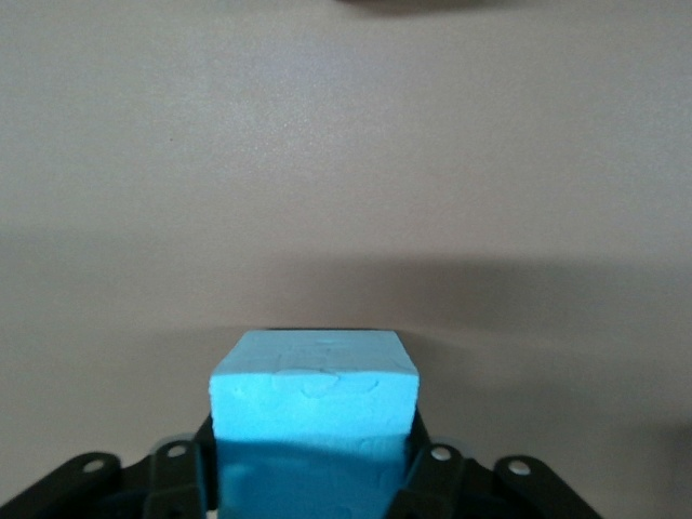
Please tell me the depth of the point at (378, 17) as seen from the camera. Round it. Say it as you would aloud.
seventeen centimetres
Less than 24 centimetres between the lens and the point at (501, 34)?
yes
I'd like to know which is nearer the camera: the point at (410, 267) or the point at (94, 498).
the point at (94, 498)
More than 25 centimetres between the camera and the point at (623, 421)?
no
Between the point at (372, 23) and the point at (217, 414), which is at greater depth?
the point at (372, 23)
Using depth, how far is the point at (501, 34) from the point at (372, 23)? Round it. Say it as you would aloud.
five centimetres
